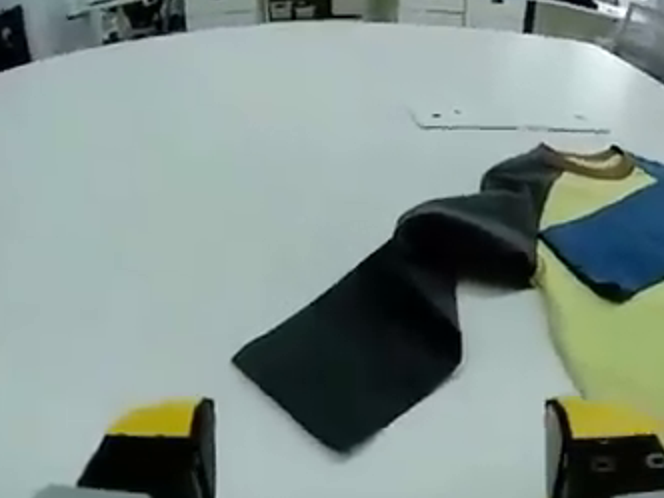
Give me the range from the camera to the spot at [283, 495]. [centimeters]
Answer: I'd say 17.7 cm.
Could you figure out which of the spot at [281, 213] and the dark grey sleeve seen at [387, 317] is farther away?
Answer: the spot at [281, 213]
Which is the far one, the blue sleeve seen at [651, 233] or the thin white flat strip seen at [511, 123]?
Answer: The thin white flat strip, it's more distant.
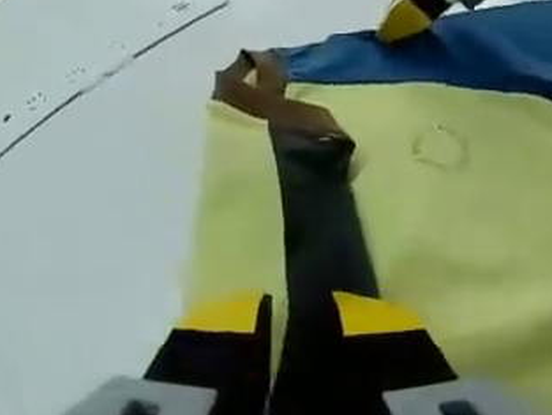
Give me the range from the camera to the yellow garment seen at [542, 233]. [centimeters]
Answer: I'd say 14.1 cm.
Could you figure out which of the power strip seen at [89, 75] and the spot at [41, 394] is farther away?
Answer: the power strip seen at [89, 75]
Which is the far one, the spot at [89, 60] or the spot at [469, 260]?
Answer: The spot at [89, 60], it's more distant.
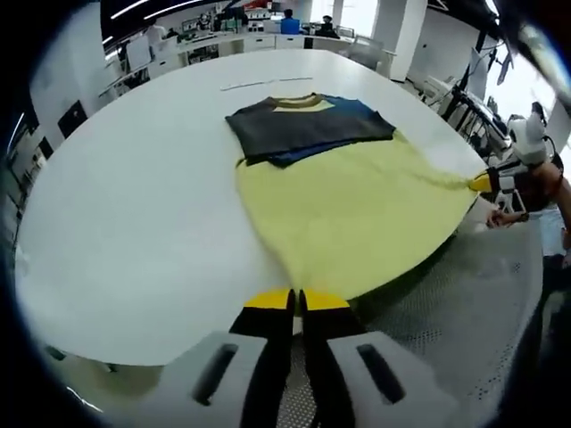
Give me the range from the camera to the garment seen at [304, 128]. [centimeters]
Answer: I'd say 32.0 cm.
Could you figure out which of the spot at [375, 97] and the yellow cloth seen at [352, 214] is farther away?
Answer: the spot at [375, 97]
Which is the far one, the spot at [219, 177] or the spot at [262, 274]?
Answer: The spot at [219, 177], it's more distant.
